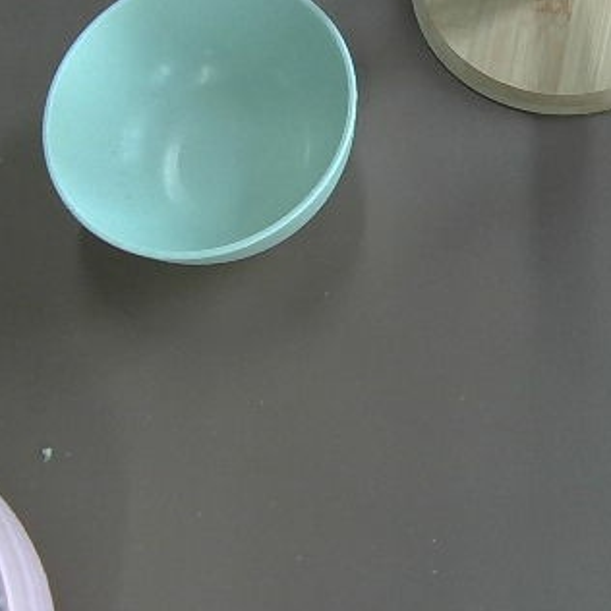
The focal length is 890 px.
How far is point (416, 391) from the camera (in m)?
0.39
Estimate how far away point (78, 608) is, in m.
0.37
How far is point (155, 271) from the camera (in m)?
0.41
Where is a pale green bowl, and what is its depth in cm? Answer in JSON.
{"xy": [200, 111], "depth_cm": 42.3}
